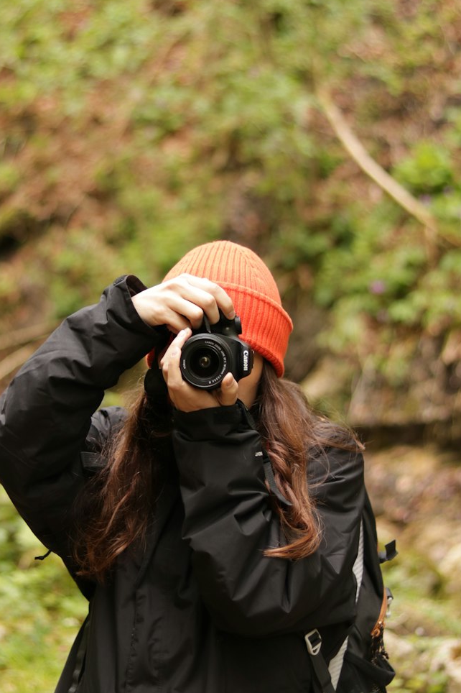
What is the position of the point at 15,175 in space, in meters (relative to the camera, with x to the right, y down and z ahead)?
(-1.97, -1.56, 7.97)

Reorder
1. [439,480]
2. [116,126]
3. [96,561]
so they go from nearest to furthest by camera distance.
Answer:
[96,561] → [439,480] → [116,126]

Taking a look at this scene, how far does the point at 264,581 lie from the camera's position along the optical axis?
1626mm

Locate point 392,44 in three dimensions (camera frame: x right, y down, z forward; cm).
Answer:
(122, -227, 659)

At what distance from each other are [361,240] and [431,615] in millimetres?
2830

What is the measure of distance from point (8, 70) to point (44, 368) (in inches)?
285

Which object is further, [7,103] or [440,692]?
[7,103]

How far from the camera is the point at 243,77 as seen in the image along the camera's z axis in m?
6.25

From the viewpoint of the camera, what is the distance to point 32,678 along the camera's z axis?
3490mm

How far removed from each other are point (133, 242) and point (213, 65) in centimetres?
153

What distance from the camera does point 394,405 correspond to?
18.7 feet

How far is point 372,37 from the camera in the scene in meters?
6.63

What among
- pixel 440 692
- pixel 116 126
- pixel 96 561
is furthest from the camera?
pixel 116 126

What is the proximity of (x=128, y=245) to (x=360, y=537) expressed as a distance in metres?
5.34

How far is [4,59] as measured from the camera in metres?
7.86

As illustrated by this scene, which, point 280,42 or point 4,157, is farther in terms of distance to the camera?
point 4,157

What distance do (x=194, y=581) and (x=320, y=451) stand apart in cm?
37

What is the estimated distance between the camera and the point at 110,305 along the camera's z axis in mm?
1719

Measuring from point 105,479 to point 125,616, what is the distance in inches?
11.3

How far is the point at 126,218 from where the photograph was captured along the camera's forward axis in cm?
718

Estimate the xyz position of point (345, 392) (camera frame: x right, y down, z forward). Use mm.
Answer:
(760, 304, 5955)

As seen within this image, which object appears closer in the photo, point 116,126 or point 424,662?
point 424,662

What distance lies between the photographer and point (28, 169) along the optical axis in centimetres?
801
